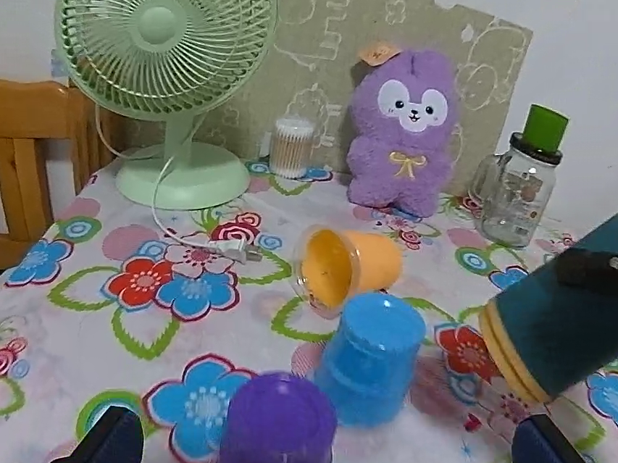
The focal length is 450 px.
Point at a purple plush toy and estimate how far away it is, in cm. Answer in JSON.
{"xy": [402, 106], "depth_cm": 51.8}
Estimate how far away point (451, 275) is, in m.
0.48
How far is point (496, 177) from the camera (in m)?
0.54
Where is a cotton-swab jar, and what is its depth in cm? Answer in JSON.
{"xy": [293, 135], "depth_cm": 56.9}
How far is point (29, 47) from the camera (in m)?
0.49
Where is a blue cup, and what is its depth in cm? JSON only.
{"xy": [370, 354], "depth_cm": 25.8}
